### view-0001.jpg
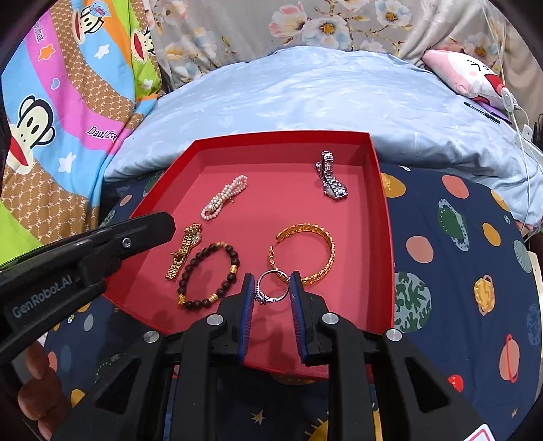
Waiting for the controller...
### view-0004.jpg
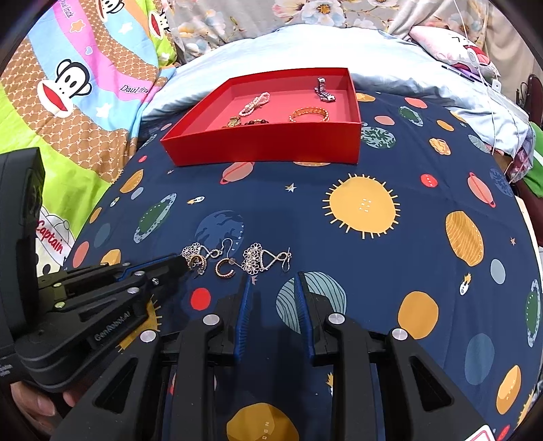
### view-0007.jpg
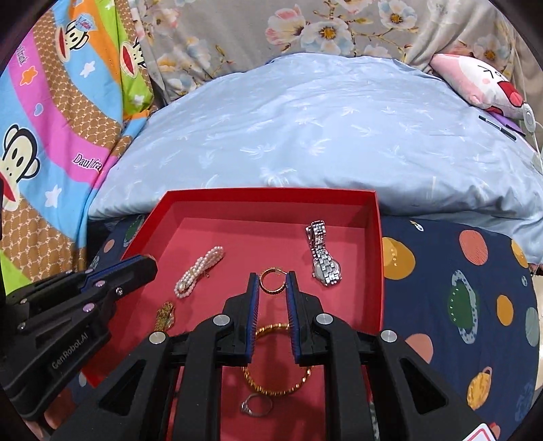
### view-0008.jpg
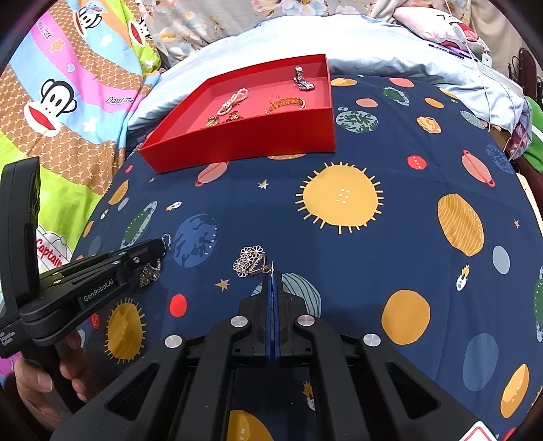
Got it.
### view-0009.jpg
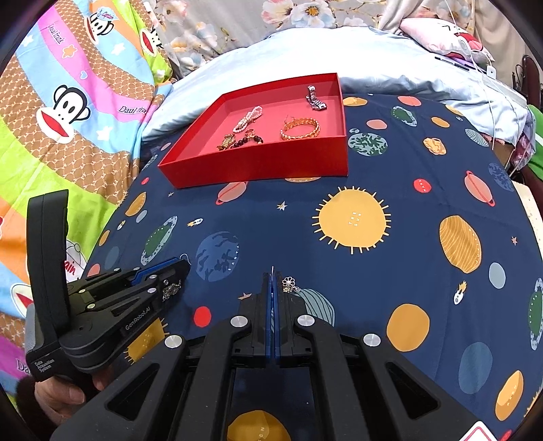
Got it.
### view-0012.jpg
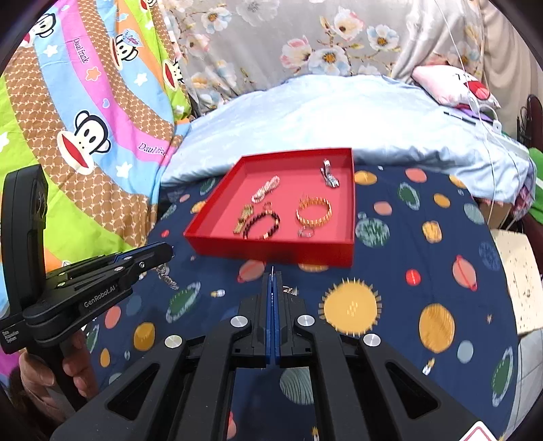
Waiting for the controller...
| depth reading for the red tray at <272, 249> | 26cm |
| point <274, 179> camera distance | 40cm |
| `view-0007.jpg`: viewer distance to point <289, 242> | 21cm |
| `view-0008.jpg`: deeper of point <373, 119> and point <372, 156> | point <373, 119> |
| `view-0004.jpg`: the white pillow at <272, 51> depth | 53cm |
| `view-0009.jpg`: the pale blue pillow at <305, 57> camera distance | 46cm |
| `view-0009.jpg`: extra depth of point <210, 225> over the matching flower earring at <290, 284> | 6cm |
